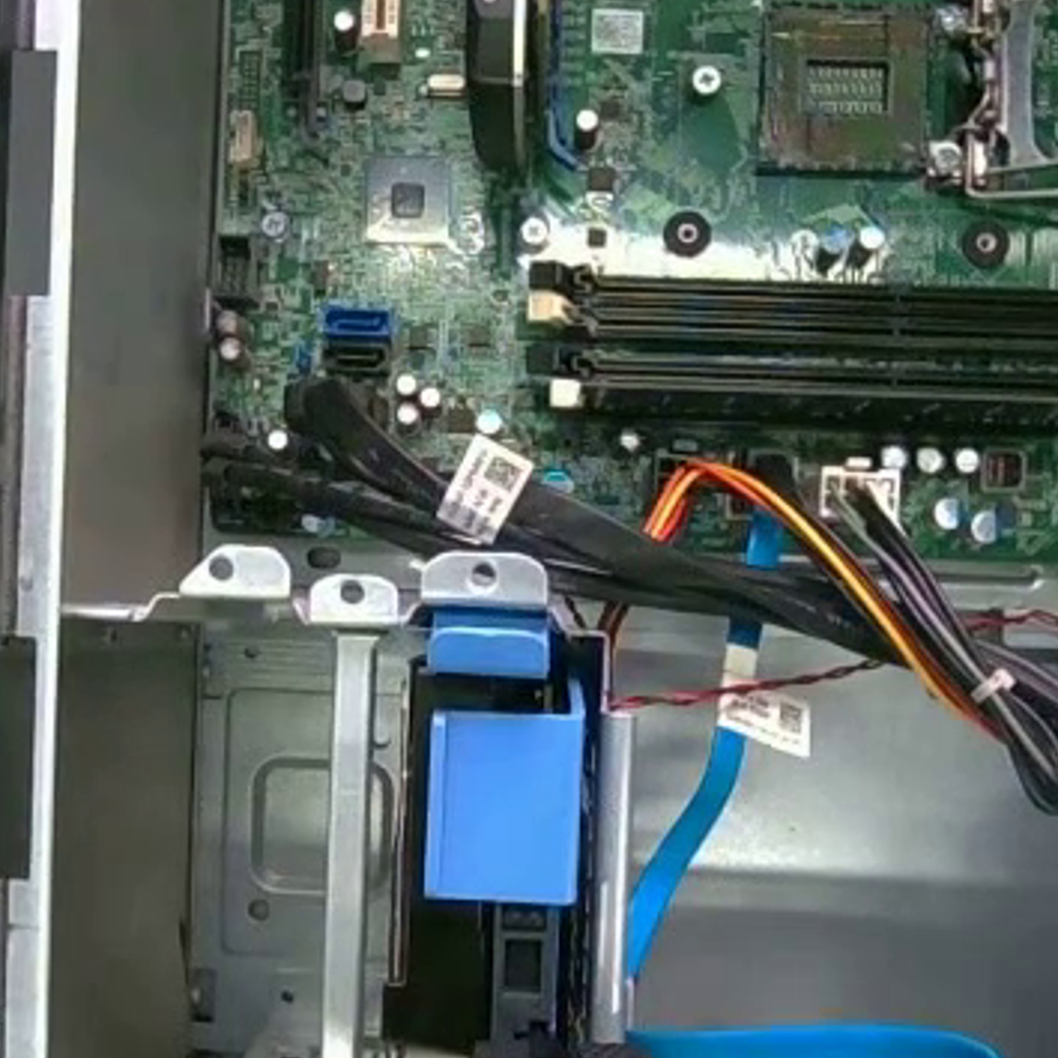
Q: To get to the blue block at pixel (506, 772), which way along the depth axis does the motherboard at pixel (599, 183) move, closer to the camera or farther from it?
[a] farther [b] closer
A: b
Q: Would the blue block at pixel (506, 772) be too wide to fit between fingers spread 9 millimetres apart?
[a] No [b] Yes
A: b
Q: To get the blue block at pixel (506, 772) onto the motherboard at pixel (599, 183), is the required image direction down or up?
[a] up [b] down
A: a
